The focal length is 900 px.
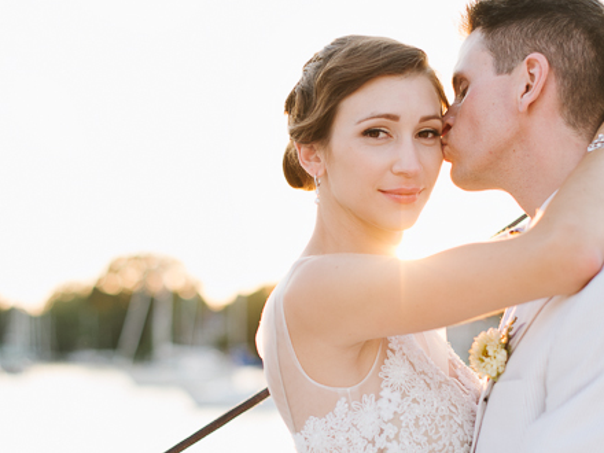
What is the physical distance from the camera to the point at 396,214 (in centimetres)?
265

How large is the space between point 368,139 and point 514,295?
2.73 feet

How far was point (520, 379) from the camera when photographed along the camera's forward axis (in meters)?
1.98

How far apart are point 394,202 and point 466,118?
12.7 inches

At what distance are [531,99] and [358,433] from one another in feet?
3.28

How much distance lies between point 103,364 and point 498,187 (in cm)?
7876

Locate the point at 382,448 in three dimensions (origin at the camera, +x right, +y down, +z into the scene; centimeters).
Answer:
(22, 61, 243)

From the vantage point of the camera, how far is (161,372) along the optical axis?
58902 millimetres

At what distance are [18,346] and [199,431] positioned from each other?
8121 centimetres

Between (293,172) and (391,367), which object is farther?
(293,172)

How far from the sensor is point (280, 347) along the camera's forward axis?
7.96 ft

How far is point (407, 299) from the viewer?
80.7 inches

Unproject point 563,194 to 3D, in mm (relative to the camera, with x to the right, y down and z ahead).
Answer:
(591, -73, 2009)

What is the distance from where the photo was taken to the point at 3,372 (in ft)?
248

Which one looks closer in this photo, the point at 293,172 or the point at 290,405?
the point at 290,405

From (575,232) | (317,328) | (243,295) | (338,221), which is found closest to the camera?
(575,232)

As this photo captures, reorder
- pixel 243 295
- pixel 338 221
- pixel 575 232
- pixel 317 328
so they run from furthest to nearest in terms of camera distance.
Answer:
pixel 243 295 → pixel 338 221 → pixel 317 328 → pixel 575 232

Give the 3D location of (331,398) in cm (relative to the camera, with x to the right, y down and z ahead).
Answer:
(8, 47, 242)

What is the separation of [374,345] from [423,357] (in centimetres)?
17

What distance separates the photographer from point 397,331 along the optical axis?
2107 millimetres

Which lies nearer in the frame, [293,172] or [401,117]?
[401,117]

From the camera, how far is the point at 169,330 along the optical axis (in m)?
70.0

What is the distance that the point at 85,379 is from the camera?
69.1 meters
